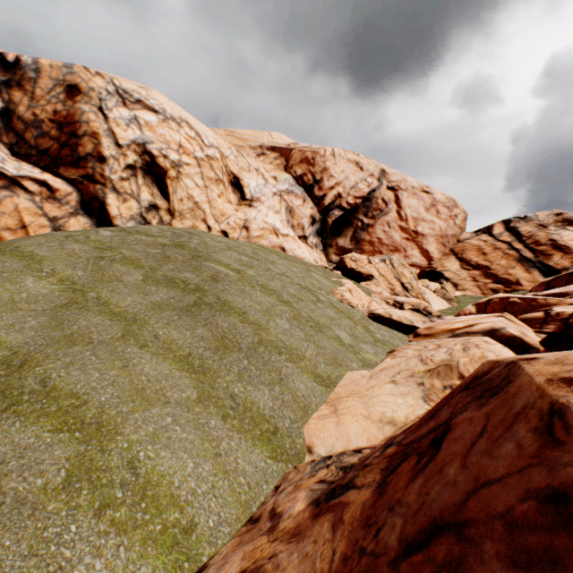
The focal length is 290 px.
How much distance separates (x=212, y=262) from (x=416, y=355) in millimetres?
10509

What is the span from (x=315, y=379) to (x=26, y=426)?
722 centimetres

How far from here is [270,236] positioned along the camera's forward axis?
28.4m

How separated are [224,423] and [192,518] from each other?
2.17 metres

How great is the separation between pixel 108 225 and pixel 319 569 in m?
20.8

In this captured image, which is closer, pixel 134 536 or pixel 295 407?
pixel 134 536

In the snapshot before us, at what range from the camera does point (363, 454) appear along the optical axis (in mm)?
6055

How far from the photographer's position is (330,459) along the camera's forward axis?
619cm

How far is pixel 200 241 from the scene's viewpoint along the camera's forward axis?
17781 mm

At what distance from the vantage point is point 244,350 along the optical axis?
9.45m

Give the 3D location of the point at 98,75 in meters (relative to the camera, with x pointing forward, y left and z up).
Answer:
(19.50, 12.77, 14.35)

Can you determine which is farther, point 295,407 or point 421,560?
point 295,407

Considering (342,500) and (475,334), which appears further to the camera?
(475,334)

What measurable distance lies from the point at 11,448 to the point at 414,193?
44111mm

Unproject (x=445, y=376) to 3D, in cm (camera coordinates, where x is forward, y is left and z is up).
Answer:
(888, -493, -279)

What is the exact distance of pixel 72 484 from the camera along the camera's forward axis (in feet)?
15.0

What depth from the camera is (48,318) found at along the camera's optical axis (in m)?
9.05

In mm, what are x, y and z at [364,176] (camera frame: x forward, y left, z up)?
(36812, -10066, 14092)

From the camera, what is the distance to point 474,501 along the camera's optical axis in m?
1.95

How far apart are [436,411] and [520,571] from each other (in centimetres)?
277

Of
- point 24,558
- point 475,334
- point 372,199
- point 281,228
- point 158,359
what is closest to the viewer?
point 24,558

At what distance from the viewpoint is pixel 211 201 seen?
2494cm

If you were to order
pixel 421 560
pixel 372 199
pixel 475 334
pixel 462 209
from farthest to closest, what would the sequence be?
pixel 462 209 → pixel 372 199 → pixel 475 334 → pixel 421 560
